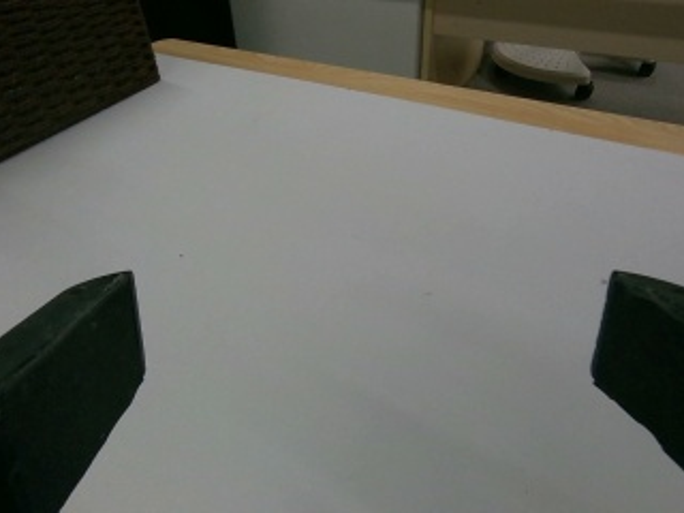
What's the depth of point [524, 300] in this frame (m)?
0.260 metres.

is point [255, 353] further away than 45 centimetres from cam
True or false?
False.

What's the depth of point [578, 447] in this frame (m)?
0.199 metres.

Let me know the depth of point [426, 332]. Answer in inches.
9.7 inches.

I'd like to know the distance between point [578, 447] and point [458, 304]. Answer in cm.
9.0 centimetres.

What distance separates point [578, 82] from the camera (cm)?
166.4 centimetres.

